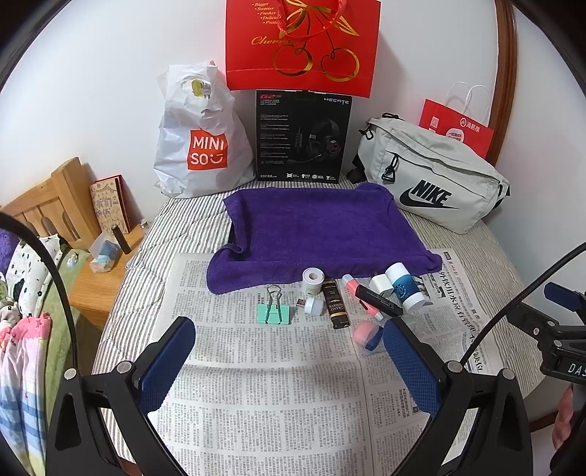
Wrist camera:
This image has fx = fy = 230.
> is there a Miniso bag here
(yes/no)
Yes.
> Give me the difference in range between the spot at (192, 130) and the black flat stick seen at (379, 300), the first being farther. Measure in inches.
3.3 inches.
> What is the direct line distance between the spot at (187, 346) and the newspaper seen at (264, 384) in inches?
6.6 inches.
> Locate the wooden bedside table with one point.
(98, 278)
